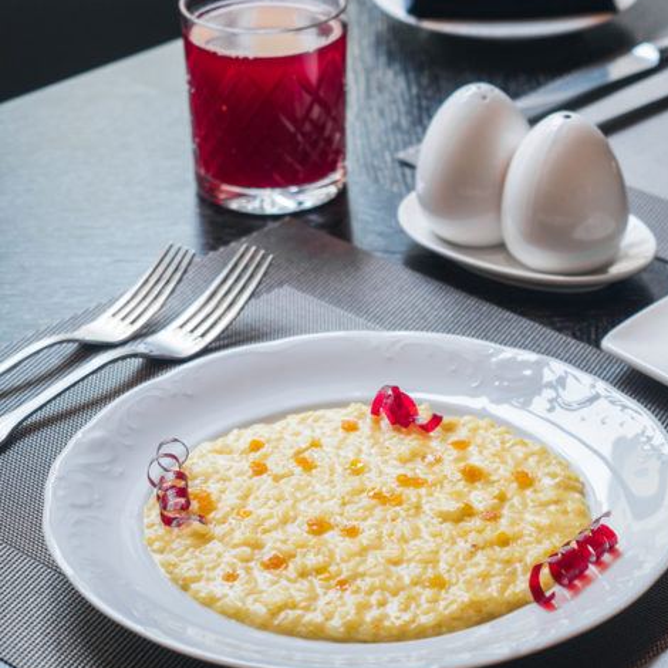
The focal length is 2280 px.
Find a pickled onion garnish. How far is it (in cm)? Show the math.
Position in the image: (573, 557)
Opposite edges: (529, 593), (610, 528)
Apparent size = sqrt((610 - 529)^2 + (593 - 528)^2) = 104 px
Actual size: about 3.7 cm
Depth = focal length * actual size / apparent size = 2280 * 3.7 / 104 = 81.1 cm
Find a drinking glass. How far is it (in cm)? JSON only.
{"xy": [265, 90], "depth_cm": 103.4}
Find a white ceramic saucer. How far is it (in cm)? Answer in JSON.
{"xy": [503, 29], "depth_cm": 122.3}
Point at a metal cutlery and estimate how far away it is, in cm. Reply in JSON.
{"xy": [626, 66], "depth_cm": 119.6}
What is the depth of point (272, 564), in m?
0.808
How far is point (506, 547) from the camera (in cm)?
82.2
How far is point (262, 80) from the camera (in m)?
1.033
